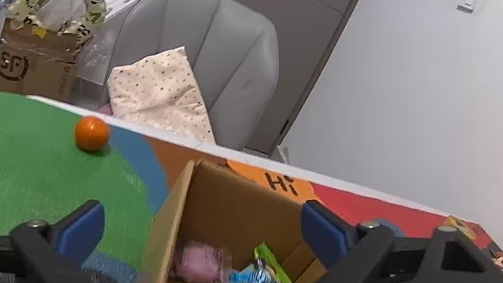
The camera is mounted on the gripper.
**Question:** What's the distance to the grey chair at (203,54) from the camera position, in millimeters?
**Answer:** roughly 1043 mm

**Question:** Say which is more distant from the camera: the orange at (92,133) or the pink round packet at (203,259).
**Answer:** the orange

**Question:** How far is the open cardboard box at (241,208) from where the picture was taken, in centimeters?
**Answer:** roughly 29.8 cm

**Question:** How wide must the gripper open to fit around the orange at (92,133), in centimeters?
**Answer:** roughly 4.4 cm

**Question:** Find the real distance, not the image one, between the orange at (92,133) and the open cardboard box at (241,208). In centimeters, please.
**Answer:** roughly 19.8 cm

